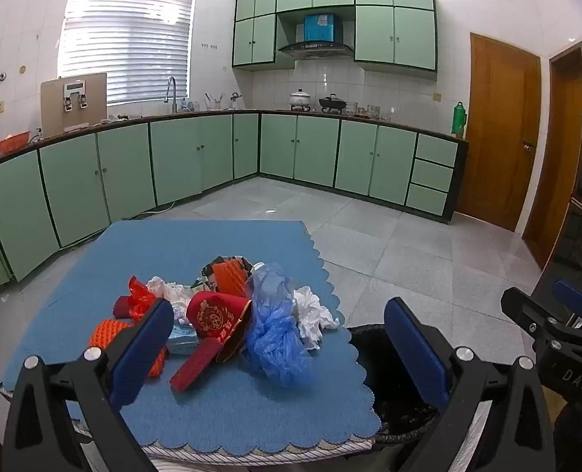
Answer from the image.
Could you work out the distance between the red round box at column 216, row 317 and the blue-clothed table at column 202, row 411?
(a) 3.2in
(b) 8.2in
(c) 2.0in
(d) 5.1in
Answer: d
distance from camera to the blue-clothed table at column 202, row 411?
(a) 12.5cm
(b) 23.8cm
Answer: b
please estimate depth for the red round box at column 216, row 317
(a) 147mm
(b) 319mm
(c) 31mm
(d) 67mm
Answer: b
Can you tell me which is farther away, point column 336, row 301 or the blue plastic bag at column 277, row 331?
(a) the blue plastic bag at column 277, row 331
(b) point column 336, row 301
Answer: b
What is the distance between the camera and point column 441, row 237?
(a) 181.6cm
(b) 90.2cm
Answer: a
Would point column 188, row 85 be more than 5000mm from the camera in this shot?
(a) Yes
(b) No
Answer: b
